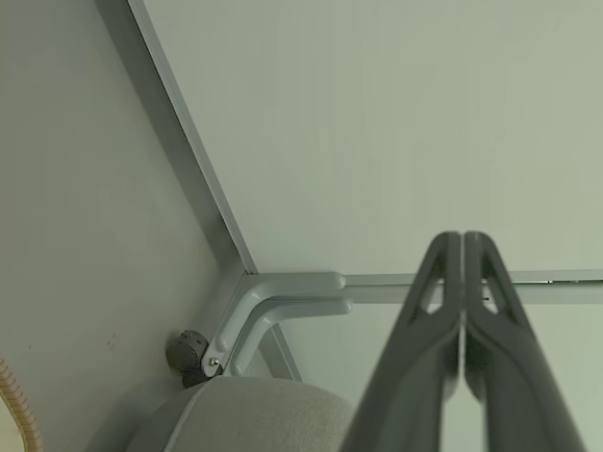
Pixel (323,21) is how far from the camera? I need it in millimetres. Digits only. 646
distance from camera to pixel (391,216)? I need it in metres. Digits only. 0.818
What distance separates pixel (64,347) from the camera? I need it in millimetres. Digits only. 690
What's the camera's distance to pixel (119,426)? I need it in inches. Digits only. 30.4
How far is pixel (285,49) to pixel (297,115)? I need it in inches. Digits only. 3.7
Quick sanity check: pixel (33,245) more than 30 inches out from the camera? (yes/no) No.
